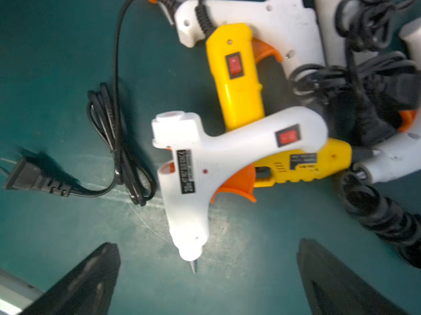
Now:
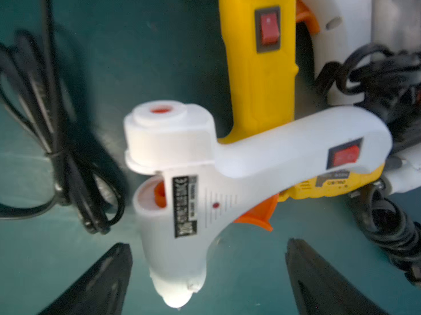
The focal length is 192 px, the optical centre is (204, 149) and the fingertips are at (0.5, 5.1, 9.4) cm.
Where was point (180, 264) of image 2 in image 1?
[188, 217]
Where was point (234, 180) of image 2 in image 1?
[214, 152]
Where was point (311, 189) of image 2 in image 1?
[287, 172]
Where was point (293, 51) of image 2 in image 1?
[255, 75]
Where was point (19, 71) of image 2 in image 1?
[100, 104]
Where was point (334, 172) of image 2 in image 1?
[300, 156]
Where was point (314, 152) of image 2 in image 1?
[264, 135]
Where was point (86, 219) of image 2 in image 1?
[132, 194]
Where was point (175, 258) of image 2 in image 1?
[184, 210]
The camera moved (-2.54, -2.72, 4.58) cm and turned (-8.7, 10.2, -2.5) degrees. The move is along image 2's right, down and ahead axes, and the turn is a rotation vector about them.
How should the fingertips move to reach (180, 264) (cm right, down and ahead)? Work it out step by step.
Match in image 1: (188, 217)
Lens distortion: small
Corrected for the turn = (188, 217) rotated by (8.7, -10.2, 2.5) degrees = (152, 186)
Parallax in y = 186 − 264 = -78 px
Pixels from centre = 186 − 149 = 37 px
Depth = (focal length × move down − pixels from centre × move ahead) / parallax = (192 × (-2.72) − 37 × 4.58) / (-78) = (-522.24 − 169.46) / (-78) = -691.7 / (-78) = 8.9 cm
Right of the camera ≈ -1.1 cm
Down from the camera ≈ 5.0 cm
From the fingertips = (right, down, depth) − fingertips = (-1.1, 5.0, 8.9) − (0.5, 5.1, 9.4) = (-1.6, -0.1, -0.5) cm
Between the fingers? yes
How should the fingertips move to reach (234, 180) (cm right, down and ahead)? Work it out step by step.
Match in image 1: (214, 152)
Lens distortion: small
Corrected for the turn = (214, 152) rotated by (8.7, -10.2, 2.5) degrees = (180, 122)
Parallax in y = 122 − 180 = -58 px
Pixels from centre = 122 − 149 = -27 px
Depth = (focal length × move down − pixels from centre × move ahead) / parallax = (192 × (-2.72) − (-27) × 4.58) / (-58) = (-522.24 − (-123.66)) / (-58) = -398.58 / (-58) = 6.9 cm
Right of the camera = (x − centre x) × depth / focal length = (234 − 204) × 6.9 / 192 = 1.1 cm
Down from the camera = (y − centre y) × depth / focal length = (180 − 149) × 6.9 / 192 = 1.1 cm
From the fingertips = (right, down, depth) − fingertips = (1.1, 1.1, 6.9) − (0.5, 5.1, 9.4) = (0.6, -4.0, -2.5) cm
Between the fingers? no
